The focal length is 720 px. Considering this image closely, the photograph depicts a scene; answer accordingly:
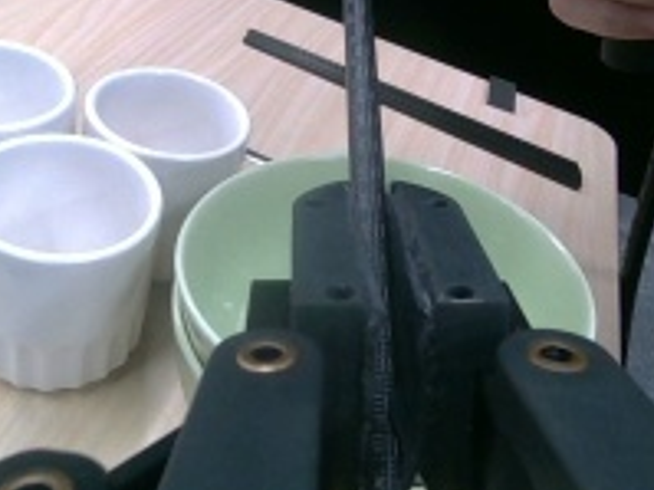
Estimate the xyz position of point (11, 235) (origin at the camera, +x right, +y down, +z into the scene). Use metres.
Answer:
(-0.111, -0.004, 0.247)

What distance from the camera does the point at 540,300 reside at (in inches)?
9.30

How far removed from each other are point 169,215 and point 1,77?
0.299 feet

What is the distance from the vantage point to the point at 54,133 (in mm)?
252

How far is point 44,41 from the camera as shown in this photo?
41.0cm

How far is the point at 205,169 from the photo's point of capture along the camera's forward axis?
258mm

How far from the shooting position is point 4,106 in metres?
0.280

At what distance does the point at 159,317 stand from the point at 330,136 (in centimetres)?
17.5

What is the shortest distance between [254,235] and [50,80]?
0.349 ft

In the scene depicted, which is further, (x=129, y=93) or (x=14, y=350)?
(x=129, y=93)

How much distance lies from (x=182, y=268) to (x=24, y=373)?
80mm

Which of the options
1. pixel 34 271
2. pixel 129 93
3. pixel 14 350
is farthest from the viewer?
pixel 129 93

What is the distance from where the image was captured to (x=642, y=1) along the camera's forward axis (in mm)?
229

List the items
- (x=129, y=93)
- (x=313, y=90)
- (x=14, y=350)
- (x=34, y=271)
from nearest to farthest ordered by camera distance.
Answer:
(x=34, y=271) → (x=14, y=350) → (x=129, y=93) → (x=313, y=90)

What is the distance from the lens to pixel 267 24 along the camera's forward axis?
506 millimetres

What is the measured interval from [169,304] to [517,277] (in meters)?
0.137

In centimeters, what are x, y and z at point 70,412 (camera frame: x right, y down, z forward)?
(-8.8, 5.7, 24.4)

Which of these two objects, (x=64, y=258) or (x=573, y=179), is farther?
(x=573, y=179)

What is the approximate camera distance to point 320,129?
1.372ft

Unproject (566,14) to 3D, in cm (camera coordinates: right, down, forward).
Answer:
(8.3, -8.0, 24.6)

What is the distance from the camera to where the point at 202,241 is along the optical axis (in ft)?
0.719

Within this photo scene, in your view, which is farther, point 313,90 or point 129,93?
point 313,90

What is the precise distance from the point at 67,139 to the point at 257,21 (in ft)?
0.967
